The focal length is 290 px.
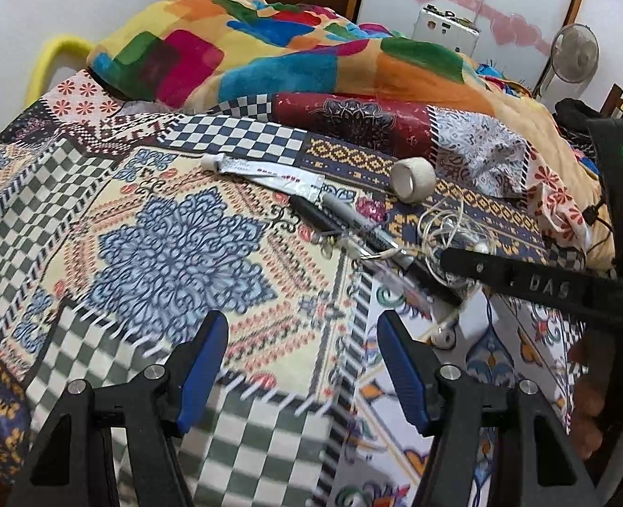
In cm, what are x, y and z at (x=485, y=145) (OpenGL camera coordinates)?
(23.2, 14.0, -31.0)

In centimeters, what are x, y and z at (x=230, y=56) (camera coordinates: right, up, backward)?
(-13.7, 33.6, -39.1)

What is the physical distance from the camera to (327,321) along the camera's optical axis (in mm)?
170

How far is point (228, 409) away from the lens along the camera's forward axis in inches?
5.18

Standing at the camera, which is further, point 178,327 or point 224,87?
point 224,87

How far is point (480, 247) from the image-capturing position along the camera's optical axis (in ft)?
0.704

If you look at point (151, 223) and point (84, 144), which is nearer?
point (151, 223)

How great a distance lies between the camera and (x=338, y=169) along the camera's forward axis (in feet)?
0.828

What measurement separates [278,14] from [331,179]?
26.43 inches

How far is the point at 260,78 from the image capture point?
1.120ft

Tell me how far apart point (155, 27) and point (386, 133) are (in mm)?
511

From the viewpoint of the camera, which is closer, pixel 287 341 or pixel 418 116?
pixel 287 341

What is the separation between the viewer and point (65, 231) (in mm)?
174

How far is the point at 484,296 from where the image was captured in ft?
0.643

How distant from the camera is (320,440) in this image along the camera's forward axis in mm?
129

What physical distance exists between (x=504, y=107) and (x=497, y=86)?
2.172ft

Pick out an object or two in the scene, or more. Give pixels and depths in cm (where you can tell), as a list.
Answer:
- patchwork-print bedsheet [172, 263]: 17.5 cm
- bright multicoloured fleece blanket [283, 50]
- pedestal fan [574, 54]

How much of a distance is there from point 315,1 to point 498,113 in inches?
95.78
